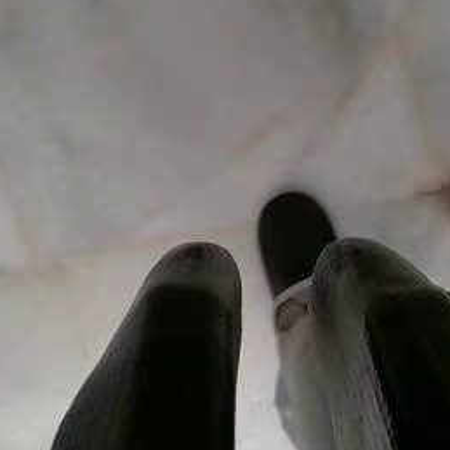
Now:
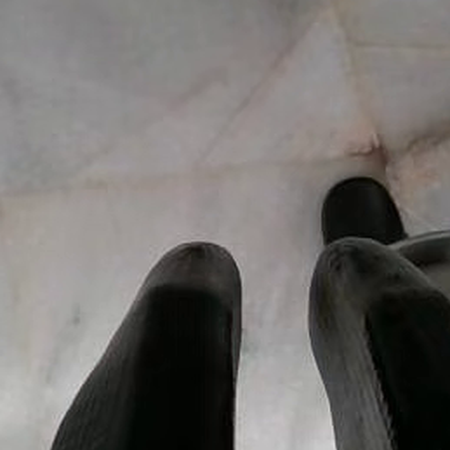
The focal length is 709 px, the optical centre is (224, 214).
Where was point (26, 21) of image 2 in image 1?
[79, 77]
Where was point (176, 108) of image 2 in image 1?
[239, 157]
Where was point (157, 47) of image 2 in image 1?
[215, 97]
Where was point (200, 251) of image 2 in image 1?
on the gripper
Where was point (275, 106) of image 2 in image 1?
[340, 150]
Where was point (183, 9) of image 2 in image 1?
[240, 56]
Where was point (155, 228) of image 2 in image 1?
hidden
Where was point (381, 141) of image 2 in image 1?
out of view
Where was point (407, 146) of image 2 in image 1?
out of view
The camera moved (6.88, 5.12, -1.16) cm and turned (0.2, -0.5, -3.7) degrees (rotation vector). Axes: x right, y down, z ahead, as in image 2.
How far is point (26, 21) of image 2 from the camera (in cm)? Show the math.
Match in image 1: (79, 77)
Lens distortion: small
Corrected for the turn = (79, 77) rotated by (-0.2, 0.5, 3.7) degrees = (95, 71)
Shift in x = 95 − 26 = 69 px
Pixels from centre = 95 − 224 = -129 px
Depth = (focal length × move right − pixels from centre × move ahead) / shift = (709 × 6.88 − (-129) × (-1.16)) / 69 = (4877.92 − 149.64) / 69 = 4728.28 / 69 = 68.5 cm
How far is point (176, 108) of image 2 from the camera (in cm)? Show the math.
Match in image 1: (239, 157)
Lens distortion: small
Corrected for the turn = (239, 157) rotated by (-0.2, 0.5, 3.7) degrees = (249, 161)
Shift in x = 249 − 176 = 73 px
Pixels from centre = 249 − 224 = 25 px
Depth = (focal length × move right − pixels from centre × move ahead) / shift = (709 × 6.88 − 25 × (-1.16)) / 73 = (4877.92 − (-29)) / 73 = 4906.92 / 73 = 67.2 cm
